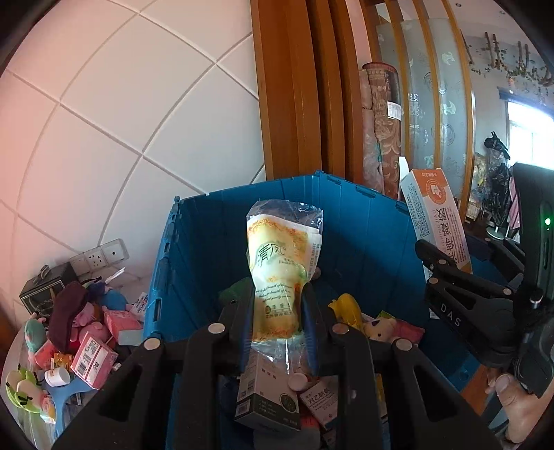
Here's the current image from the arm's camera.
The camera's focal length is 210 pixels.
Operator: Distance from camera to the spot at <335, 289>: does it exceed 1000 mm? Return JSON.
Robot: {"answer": false}
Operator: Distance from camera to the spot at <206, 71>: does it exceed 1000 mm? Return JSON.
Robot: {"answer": false}
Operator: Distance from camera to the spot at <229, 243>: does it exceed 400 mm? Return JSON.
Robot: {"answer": true}
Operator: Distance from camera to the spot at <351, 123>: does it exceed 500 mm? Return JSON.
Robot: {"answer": true}
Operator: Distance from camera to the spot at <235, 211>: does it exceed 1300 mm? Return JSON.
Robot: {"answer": false}
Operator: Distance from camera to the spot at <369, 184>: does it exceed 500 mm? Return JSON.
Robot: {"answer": true}
